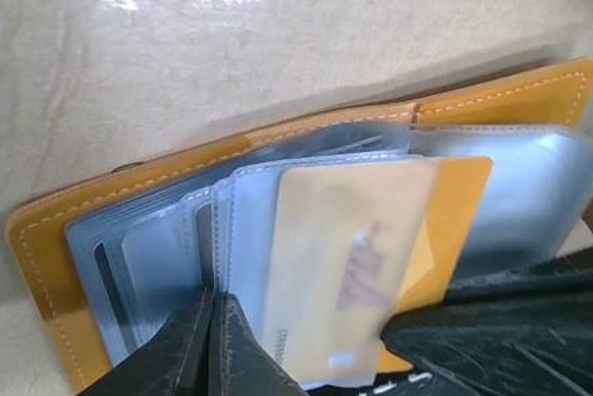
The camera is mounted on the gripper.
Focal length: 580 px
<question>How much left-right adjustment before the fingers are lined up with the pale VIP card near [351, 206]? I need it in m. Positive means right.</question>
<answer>0.03</answer>
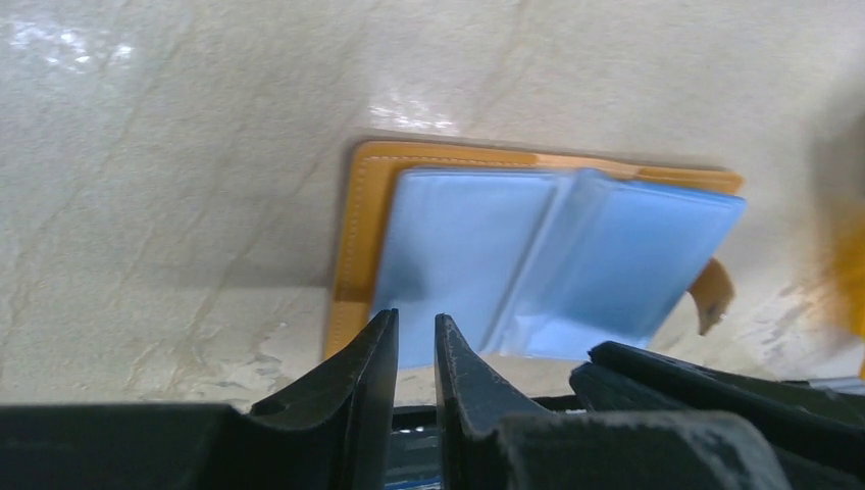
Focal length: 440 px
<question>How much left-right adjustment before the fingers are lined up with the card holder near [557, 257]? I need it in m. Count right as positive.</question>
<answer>0.05</answer>
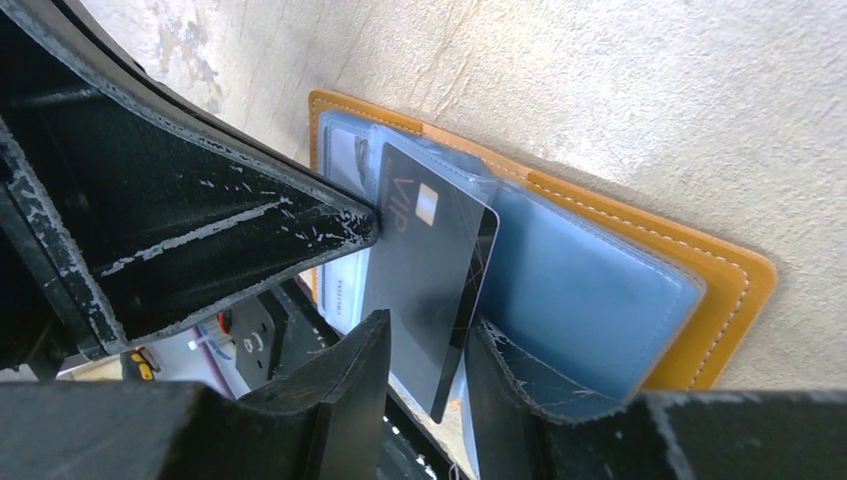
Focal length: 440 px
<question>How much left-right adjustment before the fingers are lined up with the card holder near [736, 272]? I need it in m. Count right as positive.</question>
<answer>0.07</answer>
